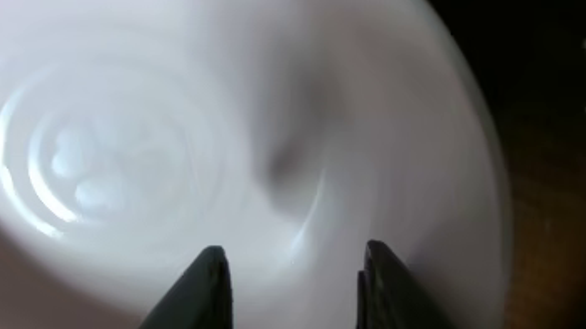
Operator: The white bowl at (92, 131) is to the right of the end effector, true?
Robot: no
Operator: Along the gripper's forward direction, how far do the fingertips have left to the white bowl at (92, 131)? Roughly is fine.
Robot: 0.04m.
